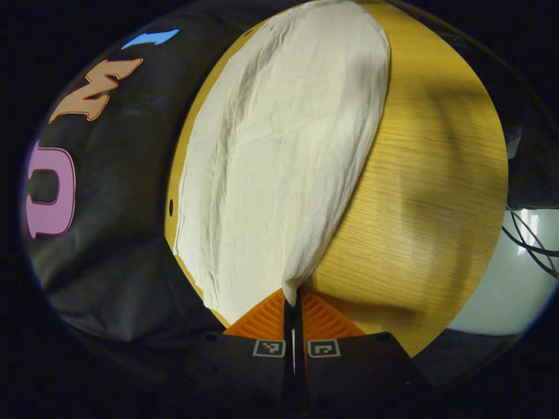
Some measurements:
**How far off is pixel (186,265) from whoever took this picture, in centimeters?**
34.9 centimeters

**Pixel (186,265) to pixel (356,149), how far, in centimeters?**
39.4 centimeters

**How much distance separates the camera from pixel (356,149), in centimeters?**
9.8 centimeters

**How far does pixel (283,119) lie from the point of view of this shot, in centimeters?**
15.3 centimeters

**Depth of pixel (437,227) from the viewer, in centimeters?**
6.9 centimeters

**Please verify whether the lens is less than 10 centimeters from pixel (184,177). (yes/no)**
no

